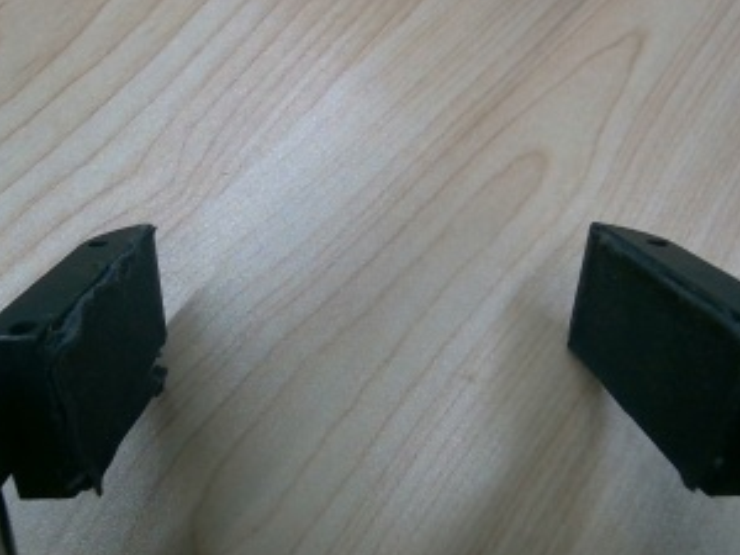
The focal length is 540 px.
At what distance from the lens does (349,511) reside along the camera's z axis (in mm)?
89

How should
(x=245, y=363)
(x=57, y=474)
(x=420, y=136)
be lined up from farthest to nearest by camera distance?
(x=420, y=136), (x=245, y=363), (x=57, y=474)

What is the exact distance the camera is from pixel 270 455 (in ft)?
0.300

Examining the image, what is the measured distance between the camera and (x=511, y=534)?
9.0 cm

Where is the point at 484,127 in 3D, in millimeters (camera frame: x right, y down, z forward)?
(26, -34, 124)

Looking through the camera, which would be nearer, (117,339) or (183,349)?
(117,339)

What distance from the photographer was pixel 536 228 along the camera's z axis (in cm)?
11.4

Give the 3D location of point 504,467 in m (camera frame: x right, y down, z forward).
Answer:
(0.023, 0.033, 0.094)

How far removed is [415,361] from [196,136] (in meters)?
0.069

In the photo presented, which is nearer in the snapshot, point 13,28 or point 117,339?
point 117,339

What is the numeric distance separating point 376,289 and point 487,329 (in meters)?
0.022

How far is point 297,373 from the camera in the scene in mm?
97

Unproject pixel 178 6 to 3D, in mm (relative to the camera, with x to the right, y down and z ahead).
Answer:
(-49, -70, 134)

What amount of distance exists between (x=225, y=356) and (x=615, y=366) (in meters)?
0.066

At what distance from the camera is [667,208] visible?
0.386 feet

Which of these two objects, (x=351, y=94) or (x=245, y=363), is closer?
(x=245, y=363)

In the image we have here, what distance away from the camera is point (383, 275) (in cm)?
10.7

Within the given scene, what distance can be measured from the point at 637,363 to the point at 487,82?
77 mm

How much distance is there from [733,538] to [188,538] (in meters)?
0.089

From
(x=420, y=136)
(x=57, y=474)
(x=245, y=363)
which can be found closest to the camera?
(x=57, y=474)

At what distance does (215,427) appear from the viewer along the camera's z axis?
3.64 inches

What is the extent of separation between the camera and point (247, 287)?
104mm
